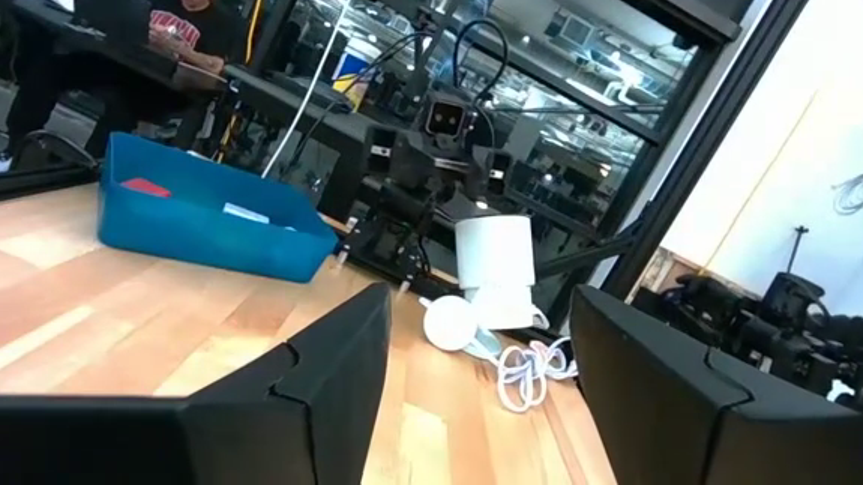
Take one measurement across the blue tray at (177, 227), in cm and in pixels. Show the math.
Real span: about 25.3 cm
Edges: (101, 185), (336, 244)
Span in the image = sqrt((336 - 101)^2 + (244 - 185)^2) = 242 px
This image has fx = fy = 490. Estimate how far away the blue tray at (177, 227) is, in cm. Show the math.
Distance from the camera = focal length * real span / span in the image = 490 * 25.3 / 242 = 51.2 cm
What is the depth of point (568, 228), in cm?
361.0
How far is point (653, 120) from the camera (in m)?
3.378
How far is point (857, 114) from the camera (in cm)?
271.1
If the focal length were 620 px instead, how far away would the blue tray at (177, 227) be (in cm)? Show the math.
Distance from the camera = focal length * real span / span in the image = 620 * 25.3 / 242 = 64.8 cm
